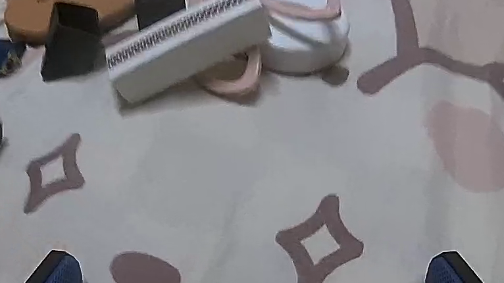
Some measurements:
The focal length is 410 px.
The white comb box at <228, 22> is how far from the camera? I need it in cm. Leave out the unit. 14.7
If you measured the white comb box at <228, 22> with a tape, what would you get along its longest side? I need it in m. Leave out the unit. 0.064
